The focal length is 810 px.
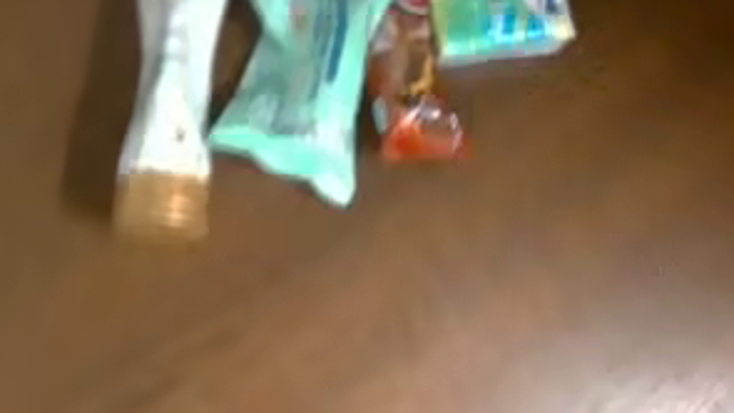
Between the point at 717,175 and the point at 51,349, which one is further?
the point at 717,175

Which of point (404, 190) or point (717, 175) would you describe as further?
point (717, 175)

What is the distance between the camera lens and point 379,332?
0.447 meters

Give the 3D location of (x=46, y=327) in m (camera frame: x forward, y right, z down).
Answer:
(0.415, -0.174, 0.066)

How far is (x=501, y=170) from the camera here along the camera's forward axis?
47.5 centimetres

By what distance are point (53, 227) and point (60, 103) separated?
2.84 inches

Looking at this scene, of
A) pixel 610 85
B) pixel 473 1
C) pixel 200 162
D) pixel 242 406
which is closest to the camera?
pixel 200 162

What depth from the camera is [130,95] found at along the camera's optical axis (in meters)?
0.446

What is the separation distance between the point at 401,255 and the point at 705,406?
179 mm

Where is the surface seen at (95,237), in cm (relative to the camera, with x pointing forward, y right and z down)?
(42.9, -15.0, 1.7)

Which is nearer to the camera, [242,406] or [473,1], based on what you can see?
[242,406]

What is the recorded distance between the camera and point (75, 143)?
0.435 meters

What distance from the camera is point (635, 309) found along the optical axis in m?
0.474

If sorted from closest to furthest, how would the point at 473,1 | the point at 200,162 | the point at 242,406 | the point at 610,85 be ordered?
1. the point at 200,162
2. the point at 242,406
3. the point at 473,1
4. the point at 610,85

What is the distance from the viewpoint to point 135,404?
0.417 metres

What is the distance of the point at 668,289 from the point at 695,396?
0.058 meters

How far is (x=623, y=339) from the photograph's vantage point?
47.0cm

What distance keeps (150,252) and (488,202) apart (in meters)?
0.190

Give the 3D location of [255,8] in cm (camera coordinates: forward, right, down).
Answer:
(46.5, -6.5, -11.4)

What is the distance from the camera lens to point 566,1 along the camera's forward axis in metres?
0.476

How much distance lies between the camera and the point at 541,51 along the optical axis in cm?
48.3

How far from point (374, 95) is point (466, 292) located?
11.8cm

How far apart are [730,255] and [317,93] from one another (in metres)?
0.246
